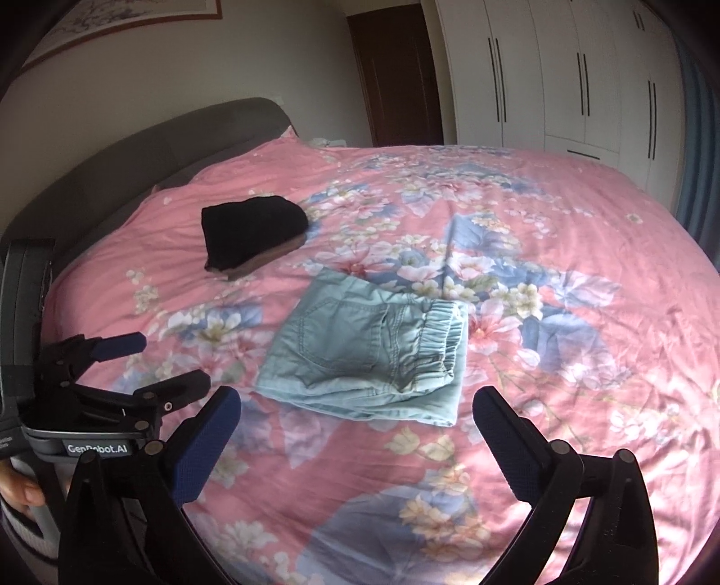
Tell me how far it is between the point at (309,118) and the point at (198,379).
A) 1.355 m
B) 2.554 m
B)
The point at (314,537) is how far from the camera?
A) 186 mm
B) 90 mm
A)
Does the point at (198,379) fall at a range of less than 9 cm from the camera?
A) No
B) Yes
A)
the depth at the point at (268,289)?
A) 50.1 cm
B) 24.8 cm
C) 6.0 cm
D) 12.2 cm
A)
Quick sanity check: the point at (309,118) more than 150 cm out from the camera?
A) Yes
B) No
A)
